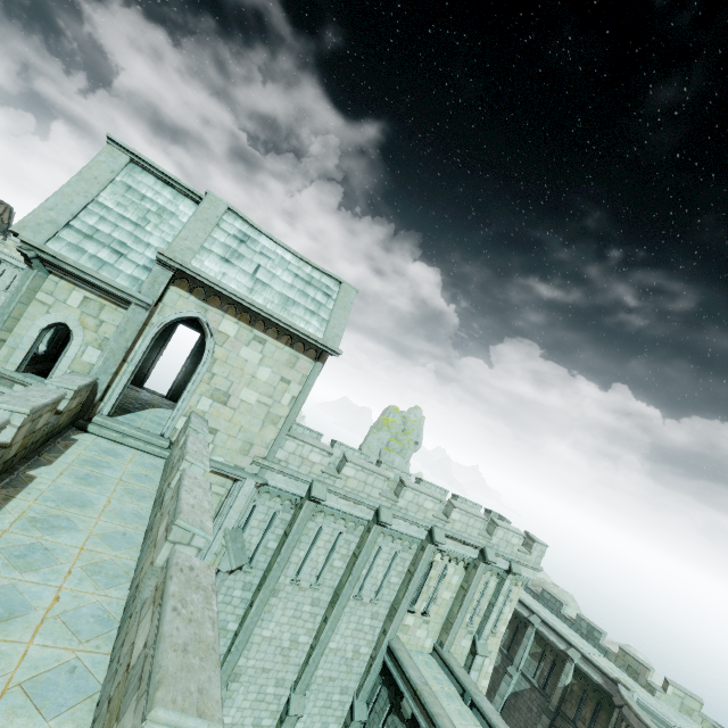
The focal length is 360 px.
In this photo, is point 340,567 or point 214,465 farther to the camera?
point 340,567

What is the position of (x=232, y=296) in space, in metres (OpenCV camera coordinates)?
(-4.44, -2.28, 12.29)

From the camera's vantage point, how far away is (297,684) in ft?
49.0

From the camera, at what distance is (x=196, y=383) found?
1264 centimetres

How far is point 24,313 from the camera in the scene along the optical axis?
10664mm

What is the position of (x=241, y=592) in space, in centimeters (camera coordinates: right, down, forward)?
(-475, 886, 1414)

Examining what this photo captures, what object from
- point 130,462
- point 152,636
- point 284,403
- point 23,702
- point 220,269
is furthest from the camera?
point 284,403

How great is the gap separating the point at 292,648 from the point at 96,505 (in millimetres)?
11811

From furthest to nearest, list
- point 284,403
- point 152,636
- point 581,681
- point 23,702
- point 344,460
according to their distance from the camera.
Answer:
point 581,681 > point 344,460 > point 284,403 > point 23,702 > point 152,636

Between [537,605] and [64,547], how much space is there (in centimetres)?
4025

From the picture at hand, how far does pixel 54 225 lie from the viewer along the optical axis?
10.7 m

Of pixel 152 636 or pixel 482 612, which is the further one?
pixel 482 612

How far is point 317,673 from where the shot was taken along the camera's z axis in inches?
615

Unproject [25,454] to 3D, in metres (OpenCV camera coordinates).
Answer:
(-7.32, 1.96, 7.88)

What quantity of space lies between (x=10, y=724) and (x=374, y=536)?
13334mm

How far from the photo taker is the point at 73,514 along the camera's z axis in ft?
23.2

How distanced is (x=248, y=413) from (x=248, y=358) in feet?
6.65

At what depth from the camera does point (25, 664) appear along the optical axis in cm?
418

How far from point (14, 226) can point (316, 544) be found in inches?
577

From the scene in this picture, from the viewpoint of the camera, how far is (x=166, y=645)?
331 cm

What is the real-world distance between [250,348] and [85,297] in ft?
16.8

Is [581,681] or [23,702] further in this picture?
[581,681]

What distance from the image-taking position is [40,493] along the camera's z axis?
7.21 meters
